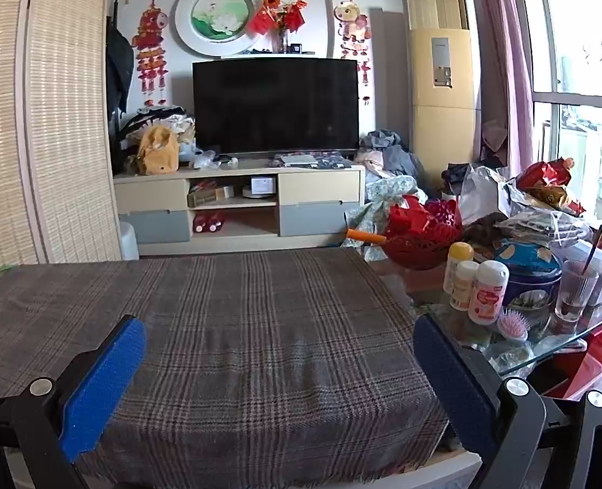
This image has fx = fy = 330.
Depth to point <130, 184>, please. ~1.65 meters
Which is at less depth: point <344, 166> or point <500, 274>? Point <500, 274>
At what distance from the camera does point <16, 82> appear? ~0.62 meters
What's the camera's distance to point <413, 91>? ~1.93 meters
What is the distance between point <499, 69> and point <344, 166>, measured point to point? ~1.33 meters
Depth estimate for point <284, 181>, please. ~1.78 meters
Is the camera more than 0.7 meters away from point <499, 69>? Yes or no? Yes
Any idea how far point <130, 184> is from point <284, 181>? ~0.86 meters
